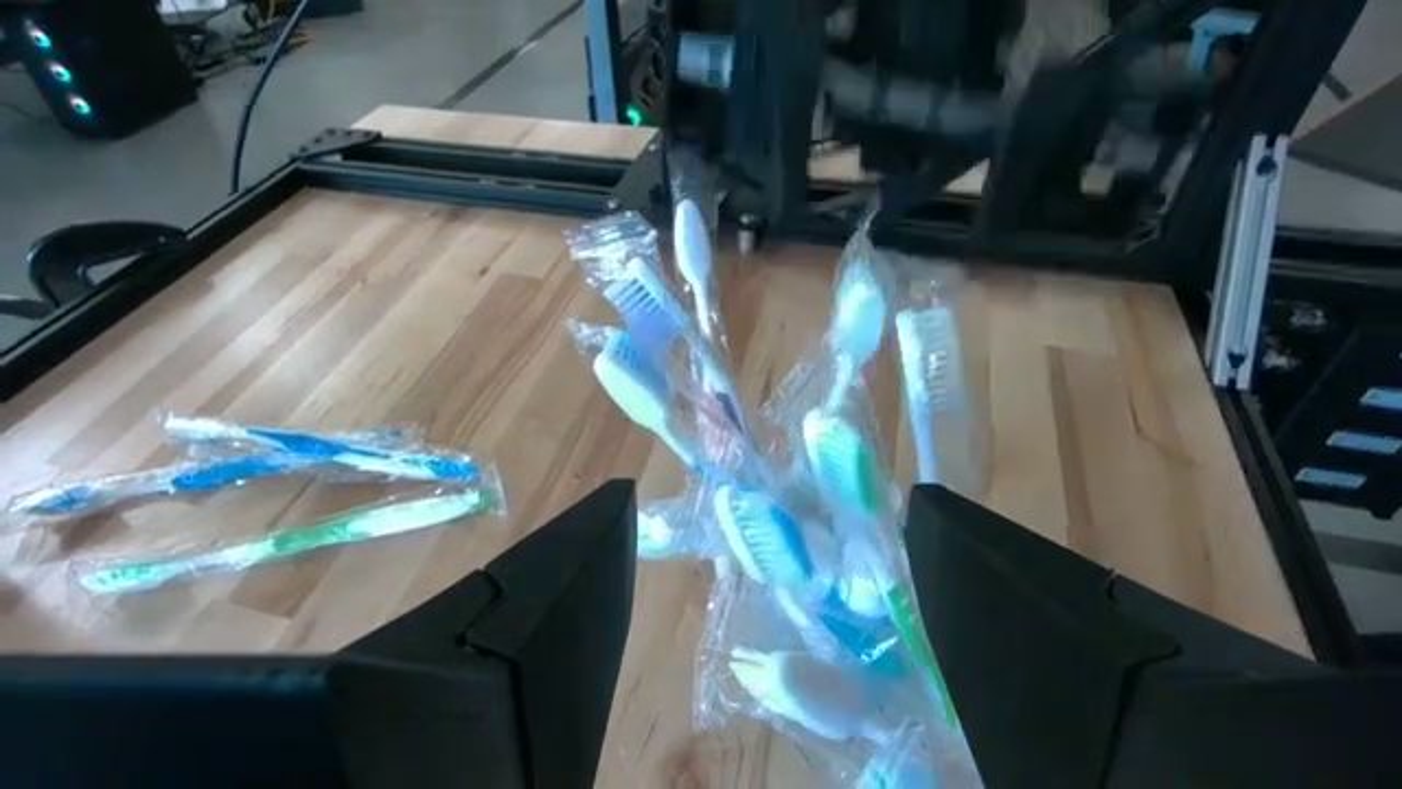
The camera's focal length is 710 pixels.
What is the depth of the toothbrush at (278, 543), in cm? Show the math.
Actual span ~ 20.0 cm
Opposite edges: (83, 587), (494, 496)
Span in the image = sqrt((494 - 83)**2 + (587 - 496)**2) = 421 px
Distance from the camera = focal length * actual span / span in the image = 710 * 20.0 / 421 = 33.7 cm
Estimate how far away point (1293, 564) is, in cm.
33.7
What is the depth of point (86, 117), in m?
2.64
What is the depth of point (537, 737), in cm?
6.4
